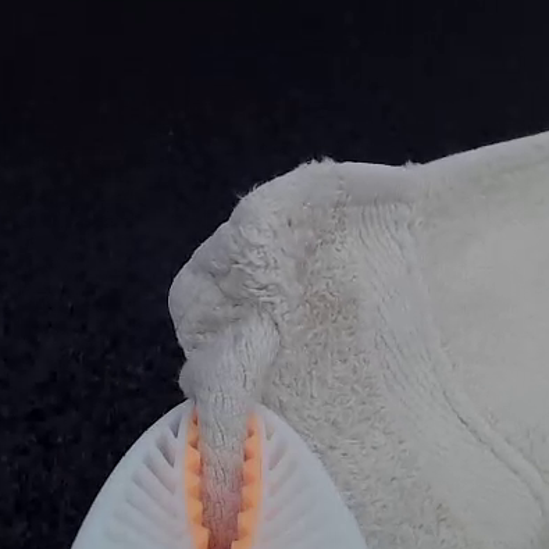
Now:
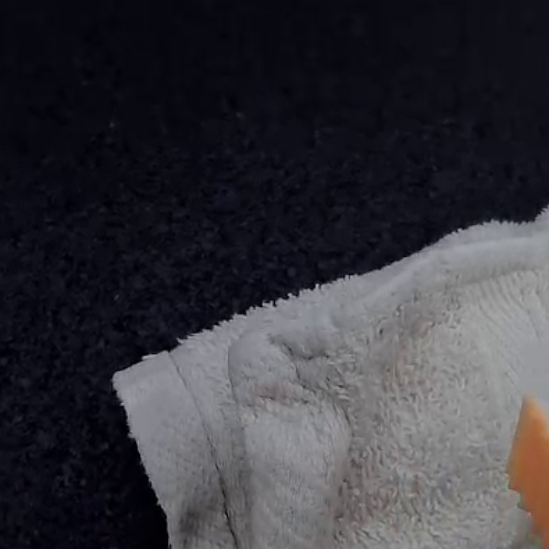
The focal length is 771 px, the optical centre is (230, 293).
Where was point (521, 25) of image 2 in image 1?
out of view
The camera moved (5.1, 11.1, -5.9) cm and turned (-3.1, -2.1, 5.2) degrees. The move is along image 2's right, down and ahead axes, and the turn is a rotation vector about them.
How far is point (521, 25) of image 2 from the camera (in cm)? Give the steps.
In image 1: out of view, so can't triangulate
Depth by eye ≈ 27.0 cm
